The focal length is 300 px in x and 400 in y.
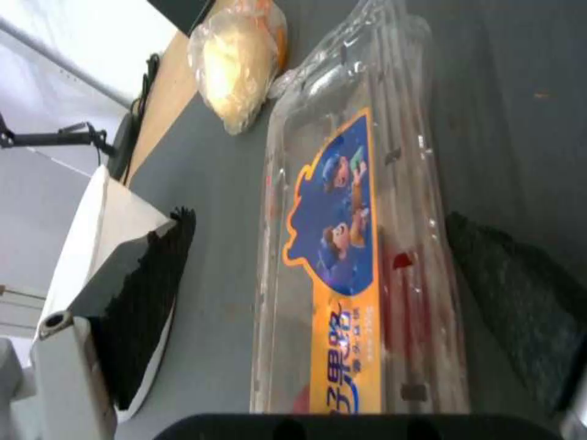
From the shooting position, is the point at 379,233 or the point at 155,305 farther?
the point at 379,233

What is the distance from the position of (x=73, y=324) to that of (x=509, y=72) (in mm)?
175

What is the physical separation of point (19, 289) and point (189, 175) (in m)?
0.903

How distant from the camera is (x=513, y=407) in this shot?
10.4 centimetres

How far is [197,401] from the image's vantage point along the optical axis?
0.782ft

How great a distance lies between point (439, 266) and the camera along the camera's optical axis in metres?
0.104

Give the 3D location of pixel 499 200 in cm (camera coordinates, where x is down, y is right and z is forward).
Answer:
(-0.6, 8.6, 12.4)

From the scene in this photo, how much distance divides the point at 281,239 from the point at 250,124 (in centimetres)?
14.8

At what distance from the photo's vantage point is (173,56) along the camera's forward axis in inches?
26.44

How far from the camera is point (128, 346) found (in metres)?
0.076

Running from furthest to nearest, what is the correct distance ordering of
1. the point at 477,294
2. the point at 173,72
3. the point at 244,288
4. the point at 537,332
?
the point at 173,72 → the point at 244,288 → the point at 477,294 → the point at 537,332

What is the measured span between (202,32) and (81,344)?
0.857ft

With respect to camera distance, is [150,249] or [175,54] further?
[175,54]

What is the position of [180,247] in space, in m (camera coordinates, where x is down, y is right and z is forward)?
(0.007, -0.041, 0.106)

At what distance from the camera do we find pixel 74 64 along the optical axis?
0.843m

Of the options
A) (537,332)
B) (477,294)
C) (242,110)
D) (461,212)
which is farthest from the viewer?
(242,110)

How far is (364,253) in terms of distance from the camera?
12.0 cm

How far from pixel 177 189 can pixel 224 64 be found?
0.176 meters

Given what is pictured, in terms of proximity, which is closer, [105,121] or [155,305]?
[155,305]

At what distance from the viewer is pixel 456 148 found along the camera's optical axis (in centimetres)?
14.2

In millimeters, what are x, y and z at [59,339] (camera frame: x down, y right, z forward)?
(19, -50, 62)

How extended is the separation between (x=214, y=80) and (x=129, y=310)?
0.729 feet

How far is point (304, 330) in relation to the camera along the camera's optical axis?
133 mm
